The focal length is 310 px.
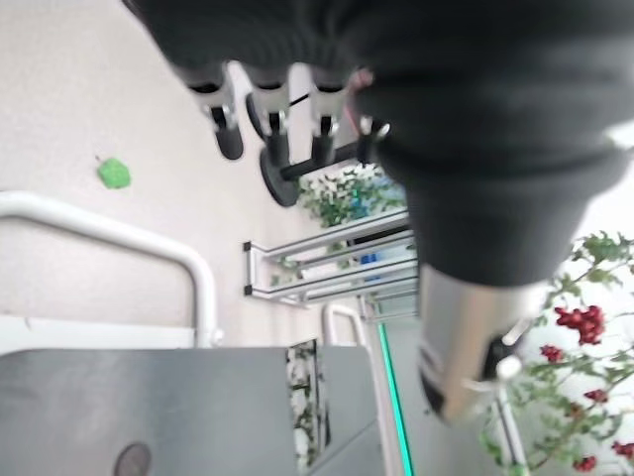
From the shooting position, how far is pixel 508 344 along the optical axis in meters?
0.088

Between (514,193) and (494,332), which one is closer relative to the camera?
(514,193)

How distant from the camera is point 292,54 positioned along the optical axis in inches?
3.14

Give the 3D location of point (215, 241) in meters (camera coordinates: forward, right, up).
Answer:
(0.869, -0.303, 0.040)

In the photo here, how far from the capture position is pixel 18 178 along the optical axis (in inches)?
19.05

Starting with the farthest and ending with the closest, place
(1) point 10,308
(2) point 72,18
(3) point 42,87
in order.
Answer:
(2) point 72,18, (3) point 42,87, (1) point 10,308

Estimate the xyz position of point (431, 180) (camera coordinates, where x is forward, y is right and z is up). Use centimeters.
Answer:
(6.6, 2.3, 1.6)

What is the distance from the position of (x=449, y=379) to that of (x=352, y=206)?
154.2 cm

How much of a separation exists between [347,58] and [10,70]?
741mm

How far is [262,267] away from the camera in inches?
40.28

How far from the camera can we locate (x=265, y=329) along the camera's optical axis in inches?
38.87

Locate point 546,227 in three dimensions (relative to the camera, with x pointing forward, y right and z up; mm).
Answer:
(65, 46, 6)

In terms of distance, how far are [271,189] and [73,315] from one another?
2.665ft

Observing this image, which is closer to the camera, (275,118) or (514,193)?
(514,193)

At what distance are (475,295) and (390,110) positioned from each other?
5.0 centimetres

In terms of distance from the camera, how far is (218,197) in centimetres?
92.5

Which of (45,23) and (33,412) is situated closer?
(33,412)

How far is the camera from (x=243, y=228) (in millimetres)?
1000

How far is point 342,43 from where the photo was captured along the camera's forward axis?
0.066m

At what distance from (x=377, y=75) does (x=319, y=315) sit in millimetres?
1333

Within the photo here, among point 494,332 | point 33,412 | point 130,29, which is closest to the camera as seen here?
point 494,332

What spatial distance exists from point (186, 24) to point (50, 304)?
567 mm

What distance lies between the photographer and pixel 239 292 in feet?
2.997
